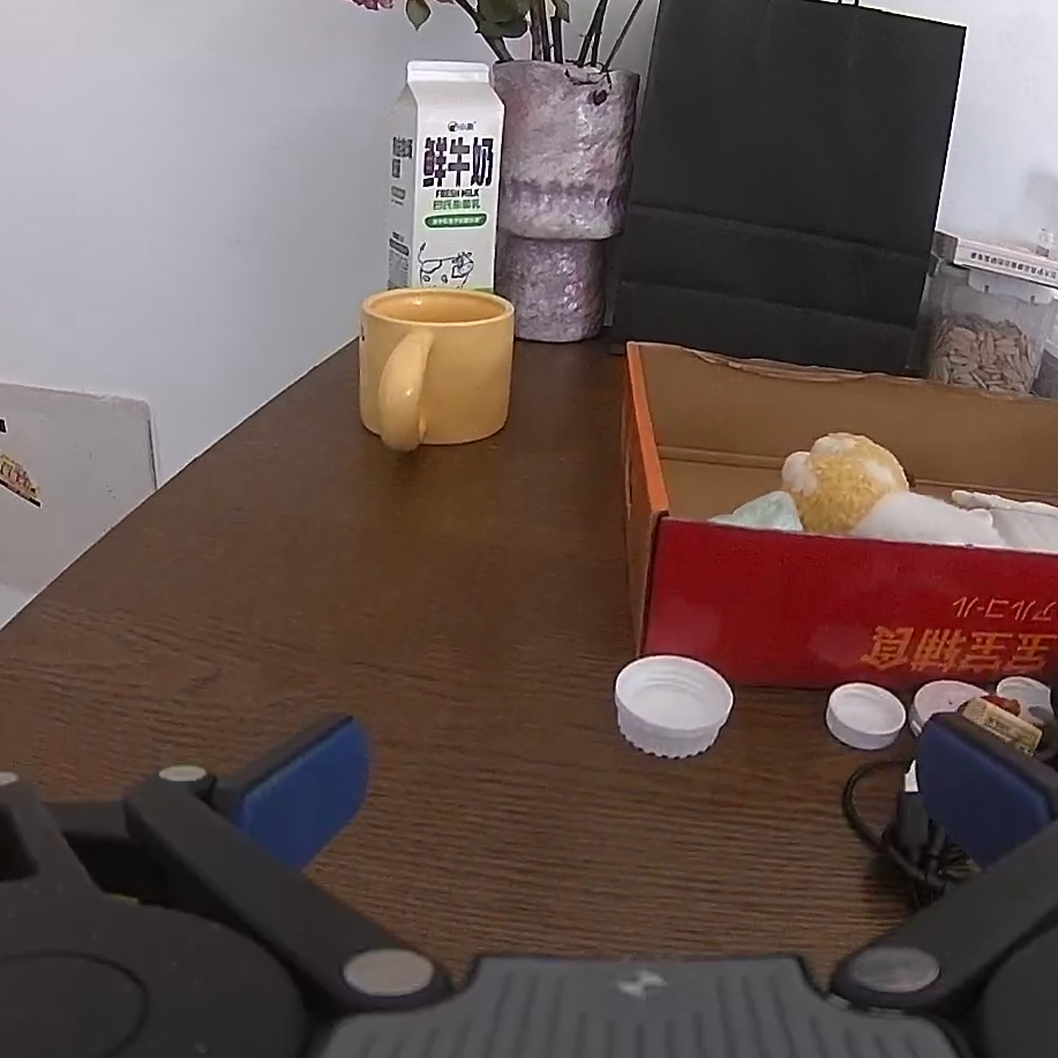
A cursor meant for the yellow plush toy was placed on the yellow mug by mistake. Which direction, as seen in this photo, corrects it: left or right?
right
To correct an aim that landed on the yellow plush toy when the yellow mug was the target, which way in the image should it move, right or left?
left
